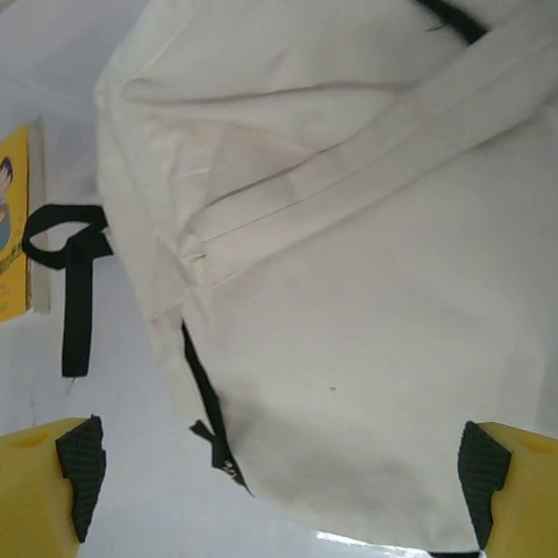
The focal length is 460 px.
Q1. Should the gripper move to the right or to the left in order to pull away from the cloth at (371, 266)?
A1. left

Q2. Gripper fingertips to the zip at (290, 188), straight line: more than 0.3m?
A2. no

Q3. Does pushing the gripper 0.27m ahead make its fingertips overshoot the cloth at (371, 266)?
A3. yes

